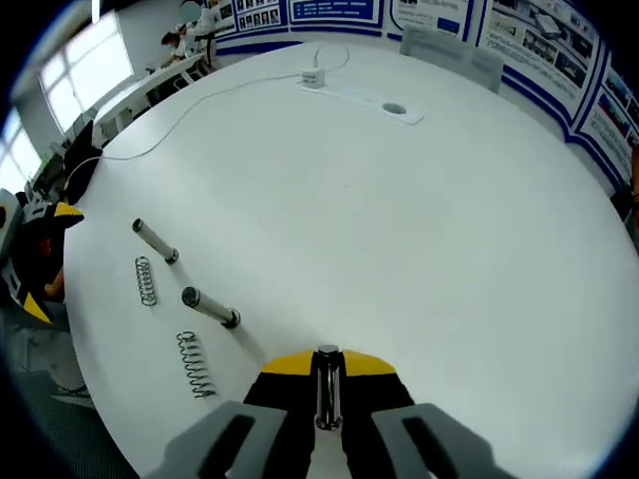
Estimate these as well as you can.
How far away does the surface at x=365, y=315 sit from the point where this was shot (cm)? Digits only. 15.1
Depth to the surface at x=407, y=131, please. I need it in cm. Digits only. 27.1
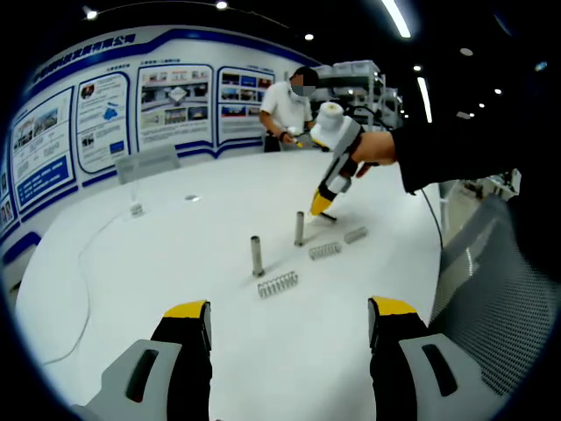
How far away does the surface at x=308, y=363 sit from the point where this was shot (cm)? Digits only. 13.1
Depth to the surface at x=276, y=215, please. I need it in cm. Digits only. 40.3
